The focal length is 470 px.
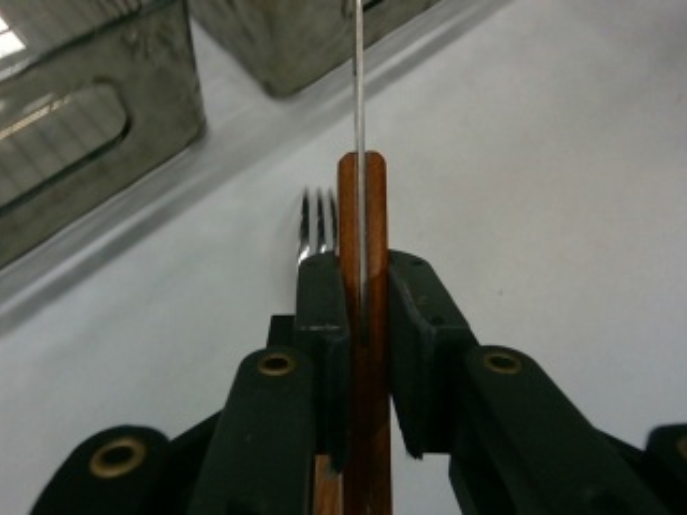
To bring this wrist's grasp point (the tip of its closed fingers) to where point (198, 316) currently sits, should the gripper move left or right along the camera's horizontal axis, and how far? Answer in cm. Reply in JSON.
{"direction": "left", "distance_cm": 6.2}

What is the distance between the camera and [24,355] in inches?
6.56

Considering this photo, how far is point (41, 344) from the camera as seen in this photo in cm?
16.9

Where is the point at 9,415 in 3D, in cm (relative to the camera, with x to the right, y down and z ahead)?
(-11.9, 5.6, 15.9)

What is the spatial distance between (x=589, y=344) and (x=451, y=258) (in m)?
0.07

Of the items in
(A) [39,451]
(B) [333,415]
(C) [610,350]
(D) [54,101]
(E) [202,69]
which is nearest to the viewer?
(B) [333,415]

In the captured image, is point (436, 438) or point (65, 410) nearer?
point (436, 438)

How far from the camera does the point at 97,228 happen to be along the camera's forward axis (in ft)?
0.62

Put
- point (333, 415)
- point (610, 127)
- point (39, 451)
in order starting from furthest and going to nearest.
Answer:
1. point (610, 127)
2. point (39, 451)
3. point (333, 415)

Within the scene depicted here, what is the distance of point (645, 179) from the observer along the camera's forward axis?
0.24 m

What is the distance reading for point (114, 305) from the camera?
0.18 meters

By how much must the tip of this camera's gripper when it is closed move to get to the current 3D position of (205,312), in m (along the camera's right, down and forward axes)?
(-0.059, 0.014, 0.069)

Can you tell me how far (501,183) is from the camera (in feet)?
0.74

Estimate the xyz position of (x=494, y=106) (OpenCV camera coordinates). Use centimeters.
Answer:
(7.7, -7.7, 24.1)

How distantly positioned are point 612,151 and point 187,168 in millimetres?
209

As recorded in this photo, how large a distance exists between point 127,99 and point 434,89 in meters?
0.15

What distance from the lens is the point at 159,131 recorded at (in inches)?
7.12

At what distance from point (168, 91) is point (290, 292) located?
0.09 meters

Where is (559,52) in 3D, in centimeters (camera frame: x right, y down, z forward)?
(11.9, -11.3, 26.1)

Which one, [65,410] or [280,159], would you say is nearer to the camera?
[65,410]

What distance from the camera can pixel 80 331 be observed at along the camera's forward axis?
0.567ft

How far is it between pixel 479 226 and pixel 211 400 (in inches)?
5.39

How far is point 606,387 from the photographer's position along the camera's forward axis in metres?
0.20

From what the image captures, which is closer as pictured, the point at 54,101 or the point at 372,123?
the point at 54,101

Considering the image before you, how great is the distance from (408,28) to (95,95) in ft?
0.56

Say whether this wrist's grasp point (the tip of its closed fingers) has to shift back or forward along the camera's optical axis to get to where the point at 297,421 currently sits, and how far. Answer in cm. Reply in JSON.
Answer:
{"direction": "back", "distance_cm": 5.7}

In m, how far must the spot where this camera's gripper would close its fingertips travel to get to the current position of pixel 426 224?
0.10
